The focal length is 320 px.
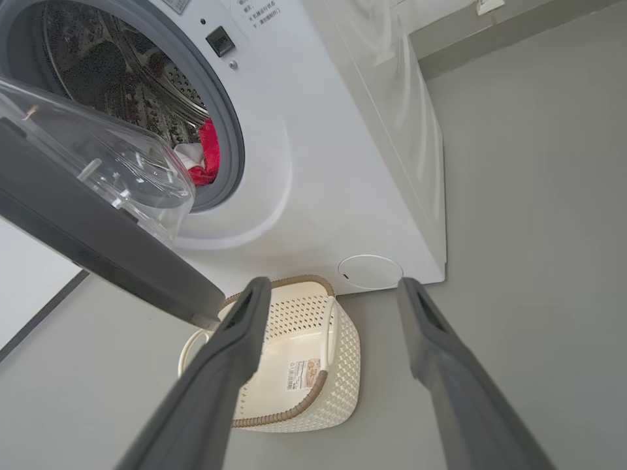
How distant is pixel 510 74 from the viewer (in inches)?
29.63

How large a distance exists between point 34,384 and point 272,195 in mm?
1451

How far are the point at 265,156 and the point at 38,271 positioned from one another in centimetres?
183.5

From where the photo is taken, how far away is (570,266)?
42.8 cm

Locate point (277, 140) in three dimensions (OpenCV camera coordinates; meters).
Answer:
(-0.042, -0.111, 0.380)

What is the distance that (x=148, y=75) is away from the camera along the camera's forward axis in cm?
68.0

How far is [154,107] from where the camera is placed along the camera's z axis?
26.76 inches

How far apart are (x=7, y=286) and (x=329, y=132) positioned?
195.4cm

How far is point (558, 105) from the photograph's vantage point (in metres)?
0.613

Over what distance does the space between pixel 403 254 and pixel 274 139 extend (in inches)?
9.85

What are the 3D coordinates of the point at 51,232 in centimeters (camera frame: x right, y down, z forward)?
(-15.3, -0.1, 18.8)

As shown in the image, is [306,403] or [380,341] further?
[380,341]

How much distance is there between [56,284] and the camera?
1694mm

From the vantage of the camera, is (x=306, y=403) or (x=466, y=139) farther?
(x=466, y=139)

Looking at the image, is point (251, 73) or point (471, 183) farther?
point (471, 183)

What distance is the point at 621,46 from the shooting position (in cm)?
60.5

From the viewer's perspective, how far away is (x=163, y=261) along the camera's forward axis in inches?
9.18

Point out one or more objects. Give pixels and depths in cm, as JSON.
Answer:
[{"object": "clothes", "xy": [208, 155], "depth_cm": 50.9}]
